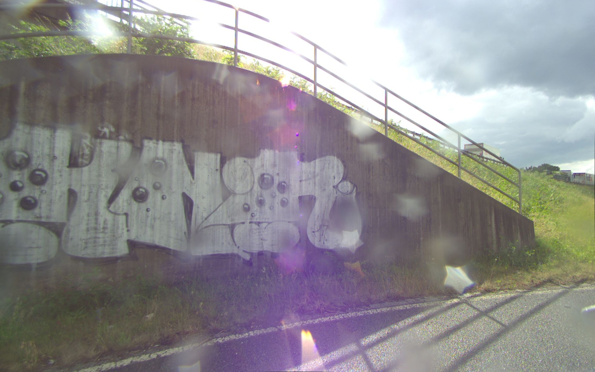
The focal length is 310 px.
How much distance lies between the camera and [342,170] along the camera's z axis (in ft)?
21.5

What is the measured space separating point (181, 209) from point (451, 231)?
20.2 ft

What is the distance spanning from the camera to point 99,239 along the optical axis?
4546 mm

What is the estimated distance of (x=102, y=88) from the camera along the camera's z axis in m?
4.74

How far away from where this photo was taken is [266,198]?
5.89 meters

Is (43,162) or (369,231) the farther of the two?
(369,231)

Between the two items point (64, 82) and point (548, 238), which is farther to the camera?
point (548, 238)

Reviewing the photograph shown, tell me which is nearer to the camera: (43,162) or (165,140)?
(43,162)

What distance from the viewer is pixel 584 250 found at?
796cm

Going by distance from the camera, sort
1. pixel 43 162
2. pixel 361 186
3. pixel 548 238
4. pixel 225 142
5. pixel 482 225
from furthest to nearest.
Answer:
pixel 548 238
pixel 482 225
pixel 361 186
pixel 225 142
pixel 43 162

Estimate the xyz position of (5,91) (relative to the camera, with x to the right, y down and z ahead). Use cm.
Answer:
(-395, -124, 409)

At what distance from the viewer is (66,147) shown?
4416 mm

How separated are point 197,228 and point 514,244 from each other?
770 centimetres

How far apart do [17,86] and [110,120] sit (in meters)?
1.12

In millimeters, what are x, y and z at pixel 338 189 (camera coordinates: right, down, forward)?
(830, 22, 6541)

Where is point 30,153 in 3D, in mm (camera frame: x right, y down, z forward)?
(-3691, -455, 4181)

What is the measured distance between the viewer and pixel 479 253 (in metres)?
7.31

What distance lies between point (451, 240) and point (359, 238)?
2489 mm

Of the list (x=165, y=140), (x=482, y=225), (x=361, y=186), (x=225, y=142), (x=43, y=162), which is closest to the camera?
(x=43, y=162)

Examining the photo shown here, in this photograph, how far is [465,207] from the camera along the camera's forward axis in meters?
7.57

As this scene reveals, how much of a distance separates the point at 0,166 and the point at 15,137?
417 millimetres

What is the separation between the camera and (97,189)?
180 inches

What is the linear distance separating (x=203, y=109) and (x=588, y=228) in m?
13.6
